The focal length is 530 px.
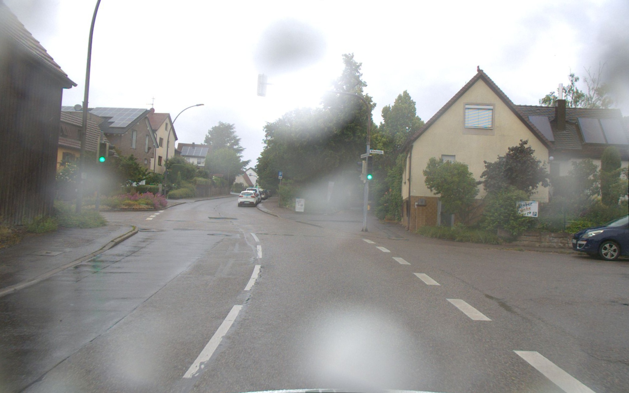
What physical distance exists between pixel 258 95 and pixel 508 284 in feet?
54.6

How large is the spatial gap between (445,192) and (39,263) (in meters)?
17.1

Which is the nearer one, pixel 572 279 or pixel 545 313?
pixel 545 313

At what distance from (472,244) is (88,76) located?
15.3 metres

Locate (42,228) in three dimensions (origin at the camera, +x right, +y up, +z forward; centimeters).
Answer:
(-772, -92, 1470)

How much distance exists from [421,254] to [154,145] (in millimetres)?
62860

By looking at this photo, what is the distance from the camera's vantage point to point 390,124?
198 ft

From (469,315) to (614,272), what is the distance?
26.3ft

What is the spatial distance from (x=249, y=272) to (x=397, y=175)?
79.1 ft

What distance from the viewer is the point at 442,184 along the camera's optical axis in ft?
75.9

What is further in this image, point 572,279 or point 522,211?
point 522,211

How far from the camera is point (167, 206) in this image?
3997 cm

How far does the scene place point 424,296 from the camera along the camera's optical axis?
851 cm

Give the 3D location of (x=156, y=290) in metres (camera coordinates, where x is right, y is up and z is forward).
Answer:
(-2.56, -1.46, 8.31)

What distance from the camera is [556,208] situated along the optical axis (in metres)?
25.2

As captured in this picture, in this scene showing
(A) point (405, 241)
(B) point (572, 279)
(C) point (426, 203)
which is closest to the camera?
(B) point (572, 279)

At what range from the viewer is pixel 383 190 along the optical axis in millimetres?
43795

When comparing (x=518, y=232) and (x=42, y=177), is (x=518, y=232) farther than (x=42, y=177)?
Yes

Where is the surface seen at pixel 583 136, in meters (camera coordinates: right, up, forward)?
(15.84, 3.29, 31.77)

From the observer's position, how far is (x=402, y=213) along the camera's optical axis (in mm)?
31632

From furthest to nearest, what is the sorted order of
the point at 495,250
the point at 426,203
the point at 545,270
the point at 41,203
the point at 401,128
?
the point at 401,128
the point at 426,203
the point at 495,250
the point at 41,203
the point at 545,270

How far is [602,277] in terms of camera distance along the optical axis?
11.9 m

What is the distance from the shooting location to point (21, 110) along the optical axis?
14.7m
